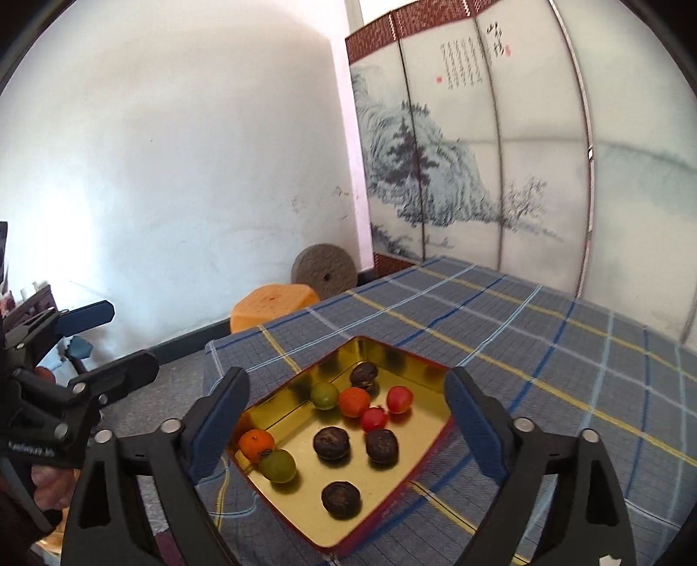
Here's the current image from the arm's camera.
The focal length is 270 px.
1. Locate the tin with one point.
279,490
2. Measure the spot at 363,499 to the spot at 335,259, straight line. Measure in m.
1.67 metres
